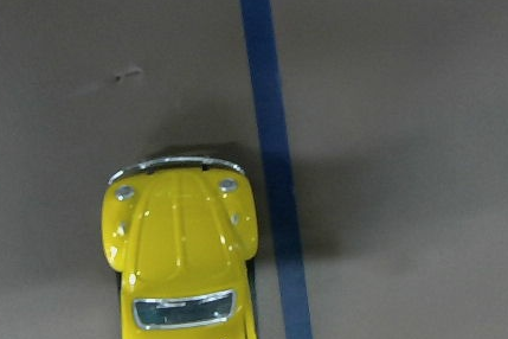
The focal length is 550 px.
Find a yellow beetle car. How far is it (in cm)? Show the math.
Position in the image: (179, 216)
Edge pixels: (121, 306), (251, 300)
Span in the image = √((251 - 121)² + (306 - 300)²) = 130 px
Physical span ≈ 3.9 cm
Distance from the camera = focal length × physical span / span in the image = 550 × 3.9 / 130 = 16.5 cm
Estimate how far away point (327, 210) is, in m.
0.198
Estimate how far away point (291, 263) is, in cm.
20.0
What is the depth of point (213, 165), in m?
0.188
